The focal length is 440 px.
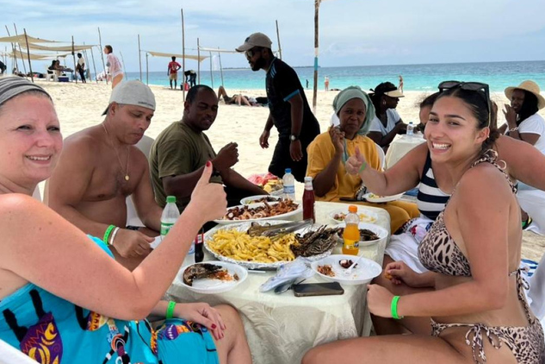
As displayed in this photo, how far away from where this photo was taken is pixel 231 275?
2.08m

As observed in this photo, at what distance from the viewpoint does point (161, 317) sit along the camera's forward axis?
6.54 ft

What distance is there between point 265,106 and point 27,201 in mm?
19558

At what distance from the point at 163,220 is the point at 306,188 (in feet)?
3.05

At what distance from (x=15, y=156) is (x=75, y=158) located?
4.48 feet

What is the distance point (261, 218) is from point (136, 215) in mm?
1154

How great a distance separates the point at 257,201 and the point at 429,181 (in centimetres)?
133

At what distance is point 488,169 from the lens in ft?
6.16

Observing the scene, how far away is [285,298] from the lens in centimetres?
186

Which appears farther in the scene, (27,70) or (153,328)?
(27,70)

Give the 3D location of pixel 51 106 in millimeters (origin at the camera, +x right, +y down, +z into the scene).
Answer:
(-783, -266, 1534)

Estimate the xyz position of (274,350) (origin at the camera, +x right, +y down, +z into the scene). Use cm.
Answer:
(1, 78, 200)

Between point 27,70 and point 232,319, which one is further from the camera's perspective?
point 27,70

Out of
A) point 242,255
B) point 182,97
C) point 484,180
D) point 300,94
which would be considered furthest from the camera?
point 182,97

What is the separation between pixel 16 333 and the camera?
124 centimetres

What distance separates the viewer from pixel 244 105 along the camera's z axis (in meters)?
20.4

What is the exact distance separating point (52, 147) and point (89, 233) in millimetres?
1235

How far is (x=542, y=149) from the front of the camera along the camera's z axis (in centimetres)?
532

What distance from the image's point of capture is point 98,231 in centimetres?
256

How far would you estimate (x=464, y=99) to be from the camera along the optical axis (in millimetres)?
2185

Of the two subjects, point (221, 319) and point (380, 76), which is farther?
point (380, 76)

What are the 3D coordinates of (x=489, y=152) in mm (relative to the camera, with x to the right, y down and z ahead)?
(996, -136, 2029)

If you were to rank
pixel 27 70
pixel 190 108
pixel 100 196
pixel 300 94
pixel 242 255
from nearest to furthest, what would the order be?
pixel 242 255
pixel 100 196
pixel 190 108
pixel 300 94
pixel 27 70
